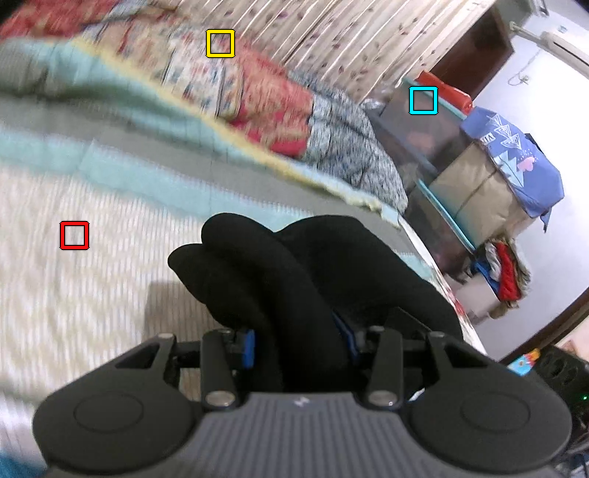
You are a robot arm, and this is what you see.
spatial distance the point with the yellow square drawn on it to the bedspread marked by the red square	69.4 centimeters.
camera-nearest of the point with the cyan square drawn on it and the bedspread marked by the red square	The bedspread marked by the red square.
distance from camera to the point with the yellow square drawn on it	59.6 centimeters.
